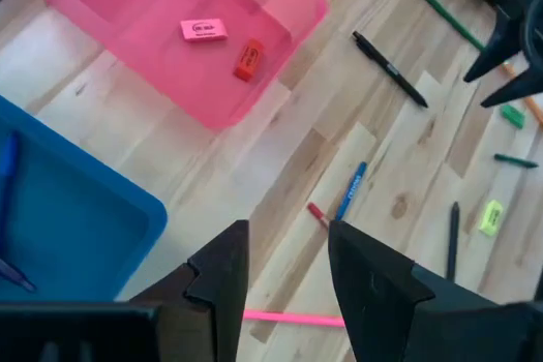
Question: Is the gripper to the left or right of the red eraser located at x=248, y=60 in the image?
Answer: Right.

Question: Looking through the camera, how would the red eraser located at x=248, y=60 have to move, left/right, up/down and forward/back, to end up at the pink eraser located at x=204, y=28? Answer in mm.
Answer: Left by 49 millimeters, up by 33 millimeters, back by 11 millimeters.

